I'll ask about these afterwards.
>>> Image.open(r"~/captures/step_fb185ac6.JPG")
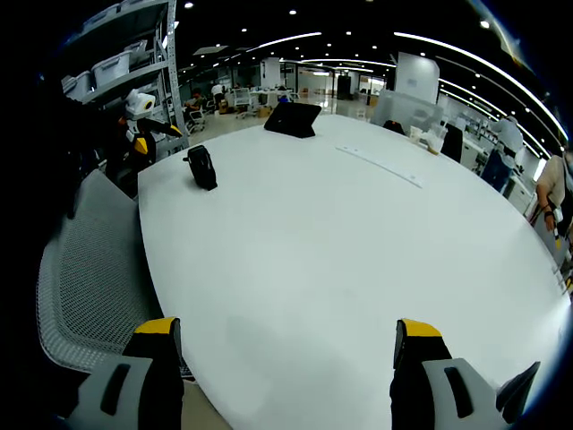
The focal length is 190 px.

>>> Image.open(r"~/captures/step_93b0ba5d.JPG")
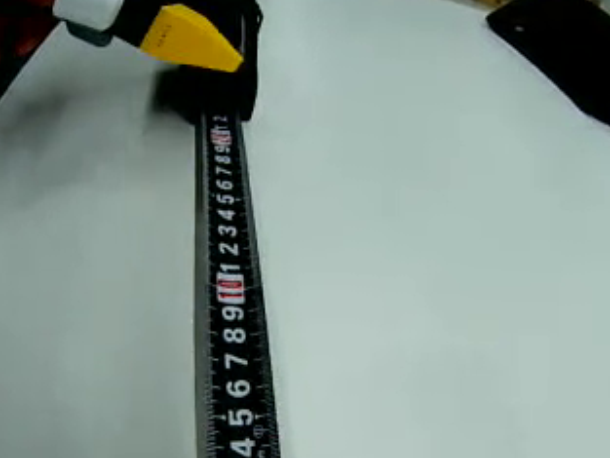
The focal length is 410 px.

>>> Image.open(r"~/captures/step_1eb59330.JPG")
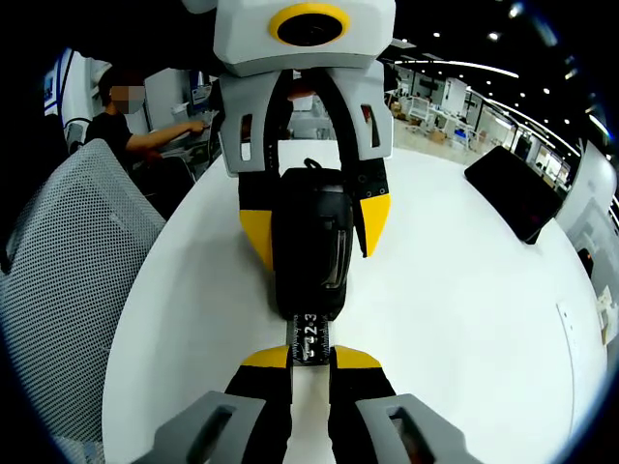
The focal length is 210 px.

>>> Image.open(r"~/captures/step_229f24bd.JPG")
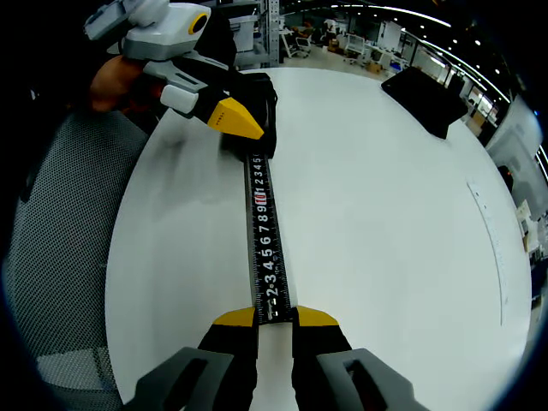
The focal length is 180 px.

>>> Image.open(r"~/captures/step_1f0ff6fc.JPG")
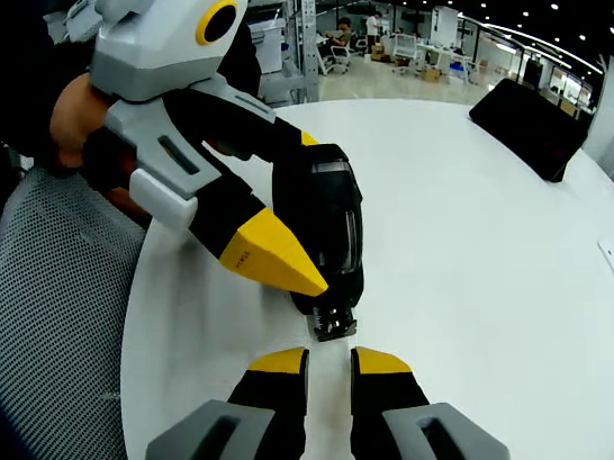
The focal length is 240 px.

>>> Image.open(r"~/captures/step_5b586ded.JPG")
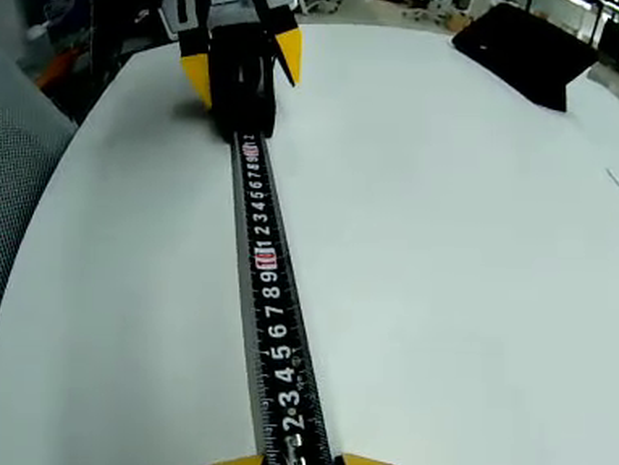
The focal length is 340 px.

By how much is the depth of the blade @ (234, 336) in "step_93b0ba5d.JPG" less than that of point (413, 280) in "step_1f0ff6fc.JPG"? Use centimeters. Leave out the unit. 2.6
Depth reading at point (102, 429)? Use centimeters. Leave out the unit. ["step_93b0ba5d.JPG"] 12.2
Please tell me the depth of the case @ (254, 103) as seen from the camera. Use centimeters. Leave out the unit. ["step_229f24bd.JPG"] 16.7
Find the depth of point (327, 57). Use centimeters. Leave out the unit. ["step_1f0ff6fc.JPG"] 357.6
